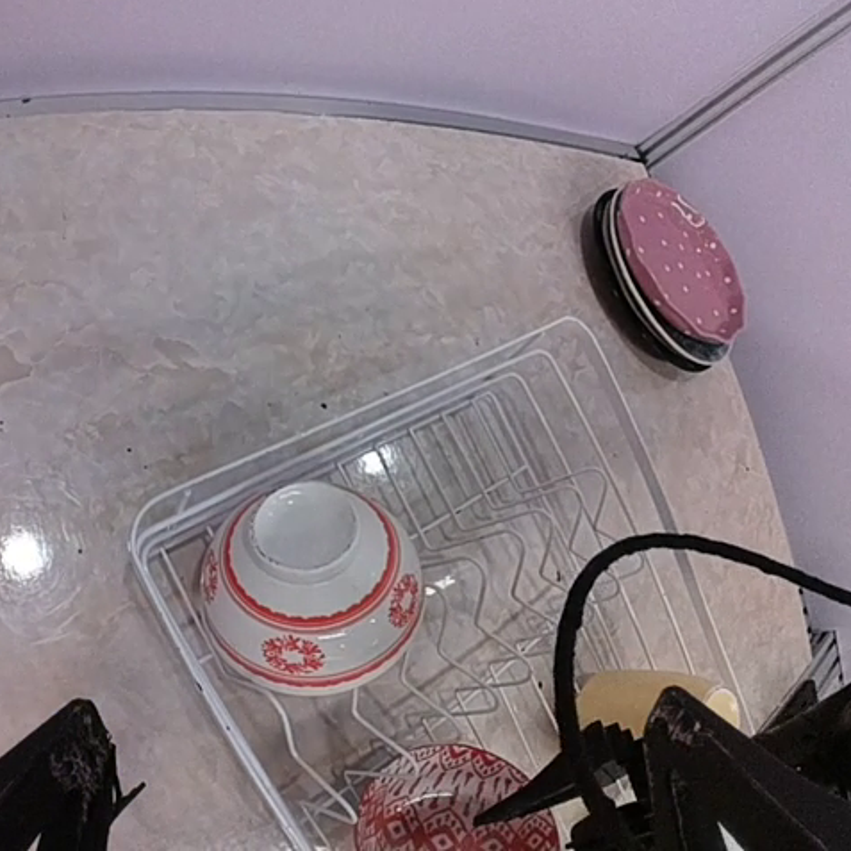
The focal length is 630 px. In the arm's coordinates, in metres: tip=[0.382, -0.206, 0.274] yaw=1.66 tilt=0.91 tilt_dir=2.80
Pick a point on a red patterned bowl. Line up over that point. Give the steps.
Red patterned bowl: at (420, 807)
Going straight down, the gripper lands at: (143, 666)
Gap right in the image ≈ 0.109 m
Gap up in the image ≈ -0.064 m
Image right, in the arm's axes = (cos(yaw), sin(yaw)) = (cos(1.66), sin(1.66)) = (-0.089, 0.996)
Image up, in the arm's axes = (-sin(yaw), cos(yaw)) = (-0.996, -0.089)
Move = gap right × image right + gap up × image up = 0.109 × (-0.089, 0.996) + (-0.064) × (-0.996, -0.089) = (0.054, 0.114) m
New position = tip + move = (0.382, -0.206) + (0.054, 0.114) = (0.436, -0.092) m
Distance to move = √(0.054² + 0.114²) = 0.126 m
Lined up to begin with (within 0.02 m)? 0.126 ≥ 0.02, so no
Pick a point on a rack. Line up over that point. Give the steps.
Rack: at (511, 459)
Going straight down, the gripper lands at: (143, 666)
Gap right in the image ≈ 0.263 m
Gap up in the image ≈ 0.150 m
Image right, in the arm's axes = (cos(yaw), sin(yaw)) = (cos(1.66), sin(1.66)) = (-0.089, 0.996)
Image up, in the arm's axes = (-sin(yaw), cos(yaw)) = (-0.996, -0.089)
Move = gap right × image right + gap up × image up = 0.263 × (-0.089, 0.996) + 0.150 × (-0.996, -0.089) = (-0.173, 0.249) m
New position = tip + move = (0.382, -0.206) + (-0.173, 0.249) = (0.209, 0.043) m
Distance to move = √((-0.173)² + 0.249²) = 0.303 m
Lined up to begin with (within 0.02 m)? 0.303 ≥ 0.02, so no
